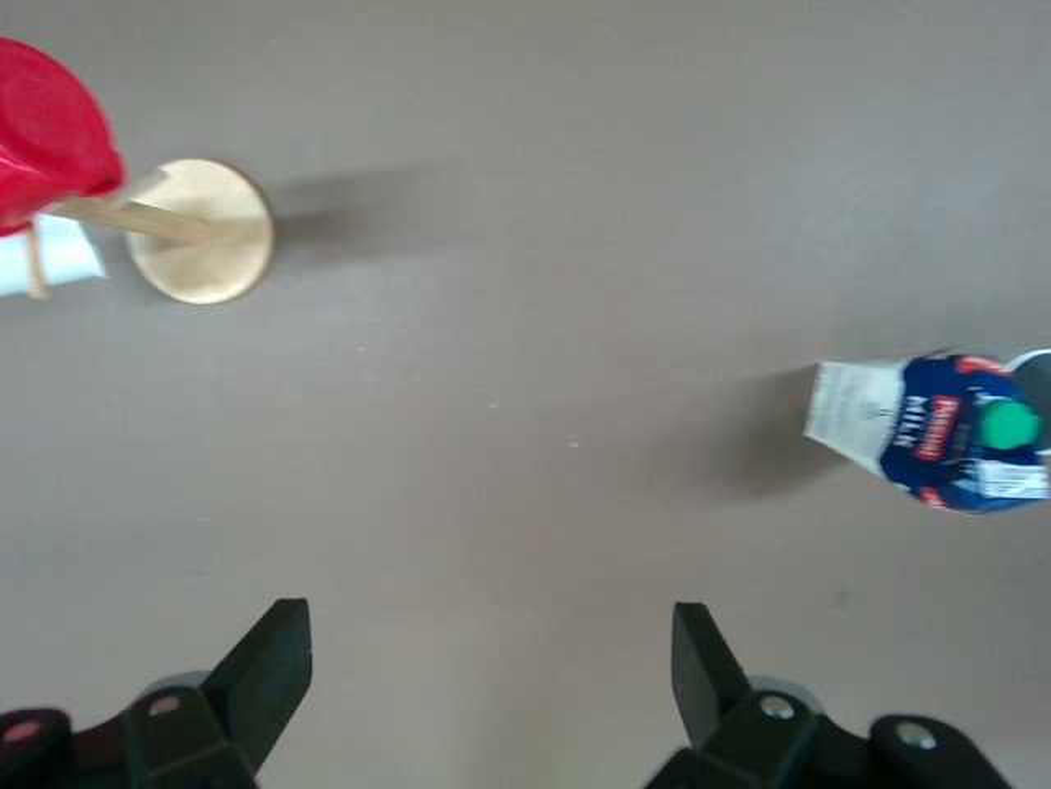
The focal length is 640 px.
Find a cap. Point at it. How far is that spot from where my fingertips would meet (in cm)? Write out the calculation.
Where the fingertips would meet: pixel (490, 642), depth ~ 16.4 cm
Cap: pixel (1009, 426), depth ~ 39.9 cm
Ahead = object depth - fingertip depth = 39.9 - 16.4 = 23.5 cm
Right of the fingertips ~ 31.3 cm
Down from the fingertips ~ -4.6 cm
Distance = sqrt(ahead**2 + right**2 + down**2) = sqrt(23.5**2 + 31.3**2 + (-4.6)**2) = 39.4 cm
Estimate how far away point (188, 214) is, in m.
0.556
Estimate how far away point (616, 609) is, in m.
0.621
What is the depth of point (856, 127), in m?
0.552
